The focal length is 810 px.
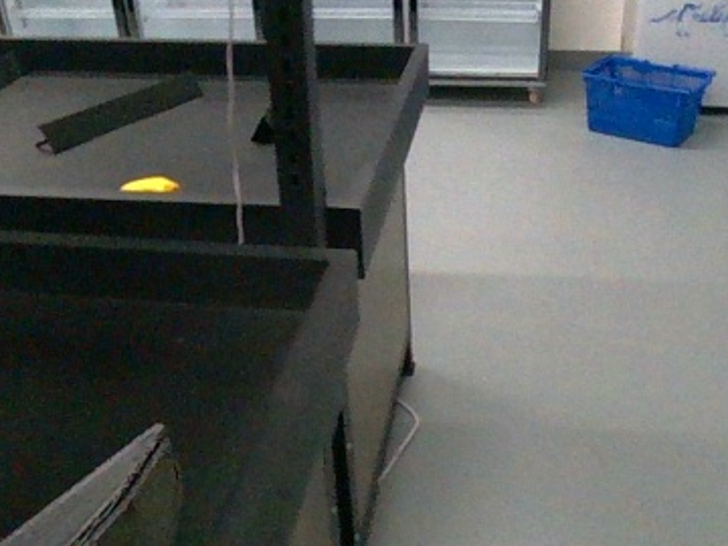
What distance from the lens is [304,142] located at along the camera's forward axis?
89.3 cm

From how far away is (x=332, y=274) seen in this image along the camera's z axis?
838 millimetres

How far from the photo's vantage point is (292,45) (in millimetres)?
847

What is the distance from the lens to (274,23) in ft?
2.77
